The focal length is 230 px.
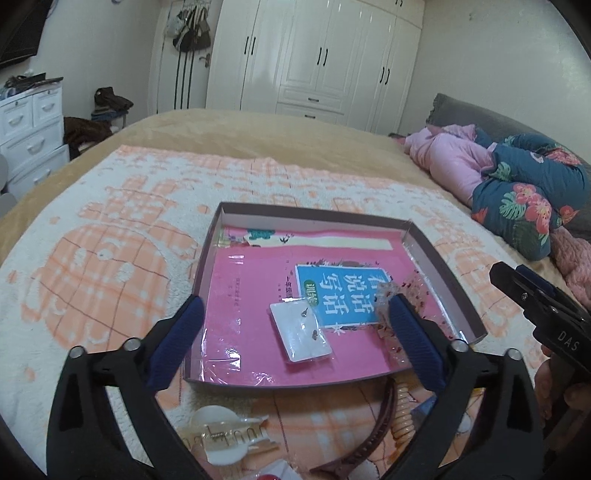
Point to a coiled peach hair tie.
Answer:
[402, 411]

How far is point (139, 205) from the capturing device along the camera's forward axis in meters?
0.300

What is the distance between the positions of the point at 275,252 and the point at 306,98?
251.1cm

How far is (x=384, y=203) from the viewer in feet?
1.511

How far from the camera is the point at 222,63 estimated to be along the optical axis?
1.820 meters

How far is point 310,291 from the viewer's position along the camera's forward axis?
24.1cm

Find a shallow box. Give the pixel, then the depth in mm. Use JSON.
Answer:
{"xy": [441, 266], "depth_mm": 277}

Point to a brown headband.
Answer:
(380, 429)

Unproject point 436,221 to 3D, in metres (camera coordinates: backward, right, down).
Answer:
(-0.451, 0.319, -0.040)

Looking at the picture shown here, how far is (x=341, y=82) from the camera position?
6.986 ft

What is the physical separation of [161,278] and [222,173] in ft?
0.943

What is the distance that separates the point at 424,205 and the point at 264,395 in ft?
1.864

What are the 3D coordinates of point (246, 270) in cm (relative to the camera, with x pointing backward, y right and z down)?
(-25.1, -5.5, 3.4)

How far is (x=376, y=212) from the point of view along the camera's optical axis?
16.61 inches

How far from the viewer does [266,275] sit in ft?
0.821

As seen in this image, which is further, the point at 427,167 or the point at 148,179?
the point at 427,167

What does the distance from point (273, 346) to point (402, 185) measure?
2.011 ft

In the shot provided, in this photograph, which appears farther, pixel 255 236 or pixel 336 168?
pixel 336 168

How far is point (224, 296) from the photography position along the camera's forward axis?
21.8 cm

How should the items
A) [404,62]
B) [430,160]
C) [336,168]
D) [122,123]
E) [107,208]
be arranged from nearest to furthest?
1. [107,208]
2. [336,168]
3. [430,160]
4. [122,123]
5. [404,62]
